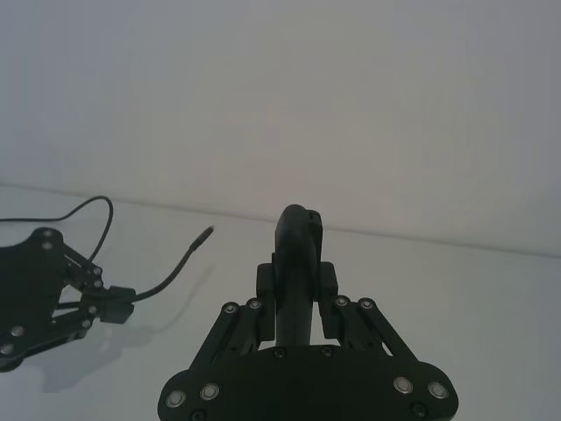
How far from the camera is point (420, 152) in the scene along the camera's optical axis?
0.476 m

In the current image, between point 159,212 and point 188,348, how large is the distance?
287 millimetres

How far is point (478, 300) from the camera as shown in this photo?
1.381 feet

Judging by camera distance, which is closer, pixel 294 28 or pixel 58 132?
pixel 294 28

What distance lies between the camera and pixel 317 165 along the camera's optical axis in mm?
520

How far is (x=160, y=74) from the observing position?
505 mm

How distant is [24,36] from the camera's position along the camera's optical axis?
1.726 ft

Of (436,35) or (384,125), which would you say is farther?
(384,125)

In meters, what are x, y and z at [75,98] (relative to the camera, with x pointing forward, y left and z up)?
(0.557, 0.337, 0.183)

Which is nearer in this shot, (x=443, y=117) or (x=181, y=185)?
(x=443, y=117)

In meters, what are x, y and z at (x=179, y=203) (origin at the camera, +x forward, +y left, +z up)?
(0.614, 0.183, 0.013)

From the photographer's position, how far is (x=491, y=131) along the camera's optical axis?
1.452ft

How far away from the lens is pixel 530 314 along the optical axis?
40.5 centimetres

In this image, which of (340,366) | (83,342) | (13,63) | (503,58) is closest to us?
(340,366)

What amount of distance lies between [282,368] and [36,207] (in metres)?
0.636

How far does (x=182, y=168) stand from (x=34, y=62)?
0.931 feet

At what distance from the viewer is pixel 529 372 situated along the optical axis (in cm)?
34.0

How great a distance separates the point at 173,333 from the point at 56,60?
46.7 cm

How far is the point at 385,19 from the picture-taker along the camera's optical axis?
407 mm

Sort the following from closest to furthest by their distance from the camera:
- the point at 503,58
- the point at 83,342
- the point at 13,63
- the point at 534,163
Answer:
the point at 83,342 → the point at 503,58 → the point at 534,163 → the point at 13,63

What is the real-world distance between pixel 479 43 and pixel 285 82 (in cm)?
23.7

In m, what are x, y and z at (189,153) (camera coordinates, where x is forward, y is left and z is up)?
(0.560, 0.150, 0.092)

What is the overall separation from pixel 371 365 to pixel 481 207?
18.53 inches
